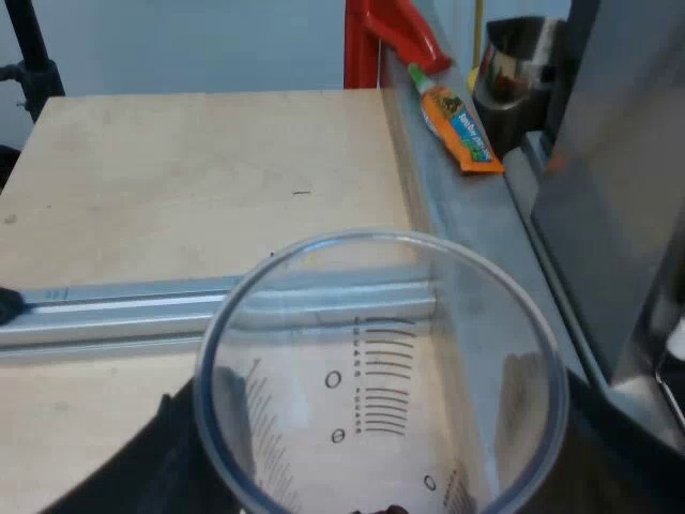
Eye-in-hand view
Looking at this photo, what's the depth of the spot at (131, 65) in centimeters? Reply in plain English.
Answer:
106.8 centimeters from the camera.
The spot at (663, 288) is how far from the camera in centimeters? Reply in plain English.
Answer:
Its depth is about 25.1 centimeters.
Distance between the spot at (663, 288) and the spot at (349, 87) please
Report lengths in centimeters. Reply in plain English.
Answer:
It's about 38.3 centimeters.
what is distance of the spot at (617, 89) to the camera
Report lengths in centimeters. Reply in plain English.
Answer:
I'd say 27.1 centimeters.
In three-dimensional space, how far apart are the spot at (617, 89) and the spot at (417, 75) in centimeters? Reply in plain English.
Answer:
~20.1 centimeters
